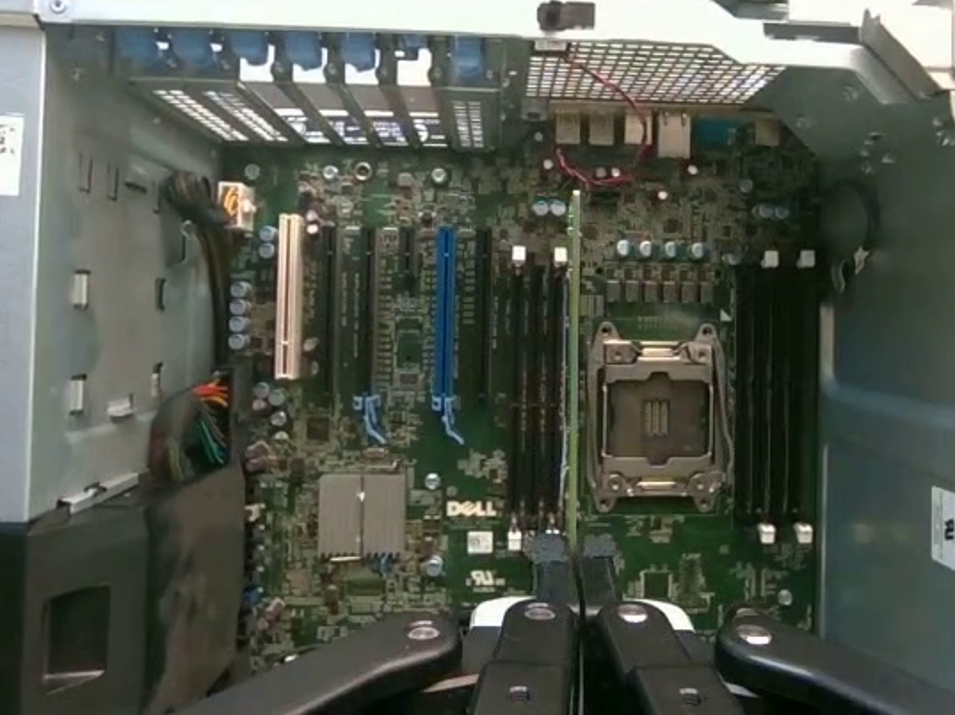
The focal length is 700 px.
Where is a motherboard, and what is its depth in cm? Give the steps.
Location: (527, 340)
Edge pixels: (254, 405), (814, 366)
Size in the image = √((814 - 254)² + (405 - 366)²) = 561 px
True size ≈ 30.4 cm
Distance from the camera = focal length × true size / size in the image = 700 × 30.4 / 561 = 37.9 cm
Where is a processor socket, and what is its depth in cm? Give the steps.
Location: (657, 393)
Edge pixels: (656, 341), (659, 497)
Size in the image = √((659 - 656)² + (497 - 341)²) = 156 px
True size ≈ 8.5 cm
Distance from the camera = focal length × true size / size in the image = 700 × 8.5 / 156 = 38.1 cm
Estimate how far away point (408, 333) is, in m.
0.378
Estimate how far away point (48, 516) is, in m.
0.233
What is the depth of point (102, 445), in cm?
26.8
